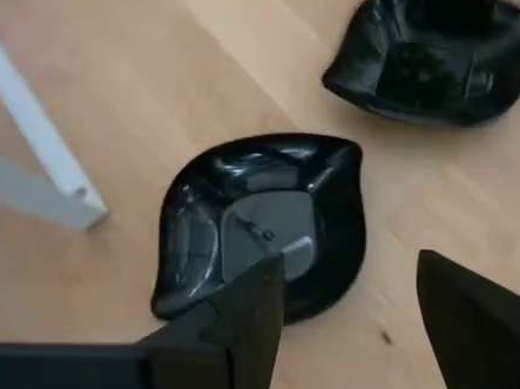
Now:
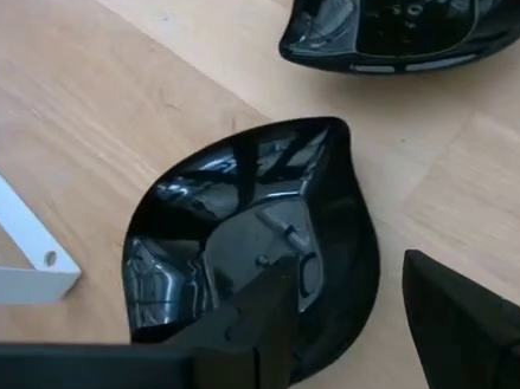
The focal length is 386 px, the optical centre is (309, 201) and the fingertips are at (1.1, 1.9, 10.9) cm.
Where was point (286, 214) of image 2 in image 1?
[294, 203]
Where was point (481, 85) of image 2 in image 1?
[457, 146]
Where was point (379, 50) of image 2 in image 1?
[391, 97]
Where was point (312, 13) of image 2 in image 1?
[354, 57]
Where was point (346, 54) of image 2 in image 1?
[367, 94]
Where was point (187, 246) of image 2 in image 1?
[212, 208]
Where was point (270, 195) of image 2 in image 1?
[286, 186]
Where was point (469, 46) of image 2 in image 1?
[457, 119]
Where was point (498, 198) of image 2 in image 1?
[453, 228]
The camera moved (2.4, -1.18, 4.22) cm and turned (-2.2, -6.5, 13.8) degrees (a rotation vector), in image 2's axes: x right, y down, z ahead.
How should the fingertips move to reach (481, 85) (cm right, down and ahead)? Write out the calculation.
Match in image 1: (457, 146)
Lens distortion: small
With the camera's turn undone = (457, 146) rotated by (2.2, 6.5, -13.8) degrees = (490, 87)
Parallax in x = 490 - 481 = 9 px, too small to triangulate
Depth ~ 14.6 cm
Right of the camera = (x - centre x) * depth / focal length = (481 - 309) * 14.6 / 386 = 6.5 cm
Down from the camera = (y - centre y) * depth / focal length = (85 - 201) * 14.6 / 386 = -4.4 cm
Offset = (right, down, depth) - fingertips = (6.5, -4.4, 14.6) - (1.1, 1.9, 10.9) = (5.4, -6.3, 3.7) cm
Between the fingers? no
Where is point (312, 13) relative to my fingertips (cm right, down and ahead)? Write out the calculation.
Match in image 1: (354, 57)
Lens distortion: small
With the camera's turn undone = (354, 57) rotated by (2.2, 6.5, -13.8) degrees = (361, 26)
Parallax in x = 361 - 312 = 49 px
Pixels from centre = 361 - 309 = 52 px
Depth = (focal length * move right - pixels from centre * move ahead) / parallax = (386 * 2.4 - 52 * 4.22) / 49 = (926.4 - 219.44) / 49 = 706.96 / 49 = 14.4 cm
Right of the camera = (x - centre x) * depth / focal length = (312 - 309) * 14.4 / 386 = 0.1 cm
Down from the camera = (y - centre y) * depth / focal length = (13 - 201) * 14.4 / 386 = -7.0 cm
Offset = (right, down, depth) - fingertips = (0.1, -7.0, 14.4) - (1.1, 1.9, 10.9) = (-1.0, -8.9, 3.5) cm
Between the fingers? no
